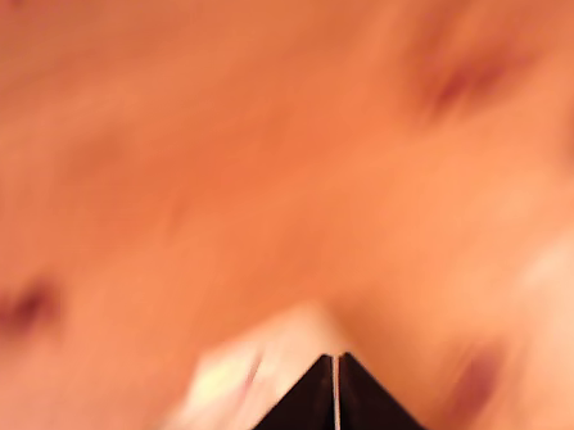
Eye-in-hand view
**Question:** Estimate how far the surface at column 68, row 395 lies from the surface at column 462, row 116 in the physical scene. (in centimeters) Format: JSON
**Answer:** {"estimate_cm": 23.0}

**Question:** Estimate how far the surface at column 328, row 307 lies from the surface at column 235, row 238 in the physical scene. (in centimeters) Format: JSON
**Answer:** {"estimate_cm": 5.6}

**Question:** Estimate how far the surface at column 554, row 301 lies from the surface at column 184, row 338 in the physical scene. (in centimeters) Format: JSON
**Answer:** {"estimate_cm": 17.0}

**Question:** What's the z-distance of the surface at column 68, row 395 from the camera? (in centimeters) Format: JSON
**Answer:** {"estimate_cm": 28.2}

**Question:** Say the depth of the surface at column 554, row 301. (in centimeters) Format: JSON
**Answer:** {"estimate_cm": 24.8}

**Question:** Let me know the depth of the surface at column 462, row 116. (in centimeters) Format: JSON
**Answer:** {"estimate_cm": 27.2}

